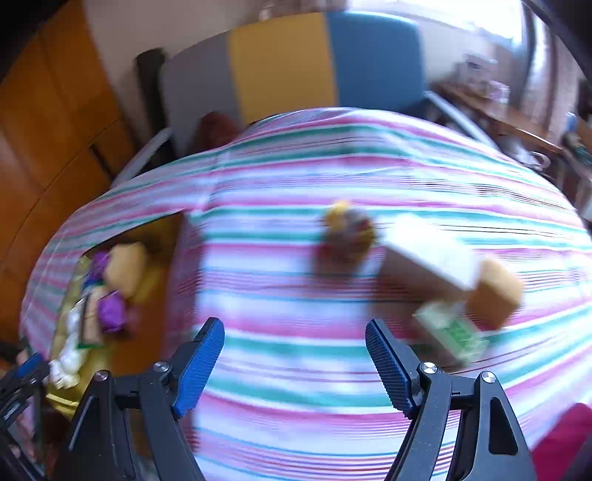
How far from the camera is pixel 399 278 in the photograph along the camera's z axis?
0.215m

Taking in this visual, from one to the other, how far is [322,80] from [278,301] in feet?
2.695

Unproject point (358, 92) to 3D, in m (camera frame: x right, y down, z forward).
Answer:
(0.239, -0.618, 0.658)

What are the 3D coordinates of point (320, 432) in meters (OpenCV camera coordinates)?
(0.022, 0.146, 0.150)

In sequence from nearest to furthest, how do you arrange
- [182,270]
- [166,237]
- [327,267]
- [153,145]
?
[182,270]
[327,267]
[166,237]
[153,145]

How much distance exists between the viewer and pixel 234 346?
0.207 metres

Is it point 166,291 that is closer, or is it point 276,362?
point 276,362

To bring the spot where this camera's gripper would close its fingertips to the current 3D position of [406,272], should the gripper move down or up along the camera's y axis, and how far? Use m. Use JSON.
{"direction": "up", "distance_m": 0.023}

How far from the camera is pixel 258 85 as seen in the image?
680mm

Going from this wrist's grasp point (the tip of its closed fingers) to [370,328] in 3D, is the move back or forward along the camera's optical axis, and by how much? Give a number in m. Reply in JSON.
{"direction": "back", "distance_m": 0.025}

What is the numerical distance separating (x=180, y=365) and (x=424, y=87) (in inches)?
40.16

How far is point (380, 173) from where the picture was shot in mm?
326

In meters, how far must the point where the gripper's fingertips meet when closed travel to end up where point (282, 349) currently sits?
0.088

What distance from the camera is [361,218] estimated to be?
0.216 m

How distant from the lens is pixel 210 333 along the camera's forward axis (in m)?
0.096

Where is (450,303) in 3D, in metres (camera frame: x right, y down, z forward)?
(0.149, 0.042, 0.177)

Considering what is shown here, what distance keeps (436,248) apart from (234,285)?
0.701 ft

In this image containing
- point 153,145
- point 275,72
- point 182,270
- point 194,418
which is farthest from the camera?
point 153,145

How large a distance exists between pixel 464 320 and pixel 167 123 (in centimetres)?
126.2

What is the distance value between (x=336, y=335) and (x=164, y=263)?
0.246 meters

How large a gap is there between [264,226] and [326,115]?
0.267m

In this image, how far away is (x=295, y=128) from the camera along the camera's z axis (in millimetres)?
376

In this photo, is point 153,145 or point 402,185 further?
point 153,145

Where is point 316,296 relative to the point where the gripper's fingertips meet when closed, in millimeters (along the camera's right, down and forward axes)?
(22, 3, 101)

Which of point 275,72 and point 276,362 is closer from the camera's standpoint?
point 276,362

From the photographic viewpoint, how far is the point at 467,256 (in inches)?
6.74

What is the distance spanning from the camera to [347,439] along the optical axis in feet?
0.467
